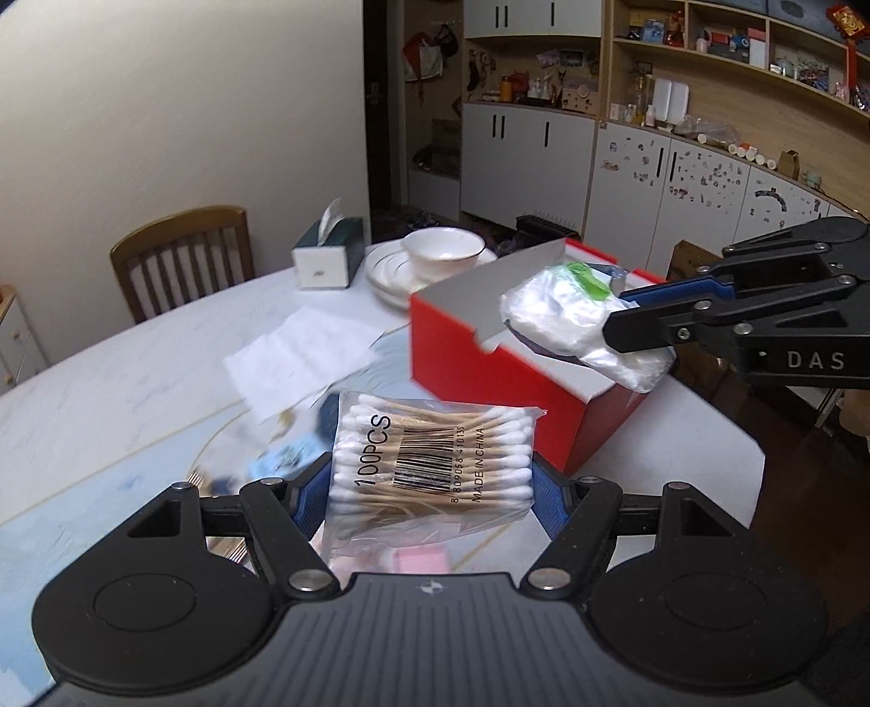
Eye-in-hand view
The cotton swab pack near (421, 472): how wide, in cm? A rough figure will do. About 7 cm
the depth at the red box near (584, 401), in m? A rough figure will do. About 0.28 m
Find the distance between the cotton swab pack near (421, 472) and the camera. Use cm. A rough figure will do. About 13 cm
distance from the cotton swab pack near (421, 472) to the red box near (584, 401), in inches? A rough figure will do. About 7 in
